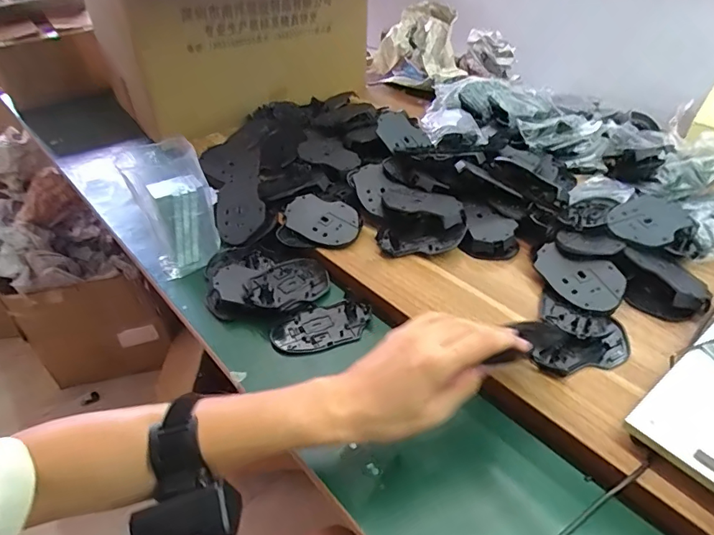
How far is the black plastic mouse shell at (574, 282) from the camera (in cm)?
55.3
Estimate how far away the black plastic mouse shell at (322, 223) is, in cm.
64.1
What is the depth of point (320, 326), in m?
0.539
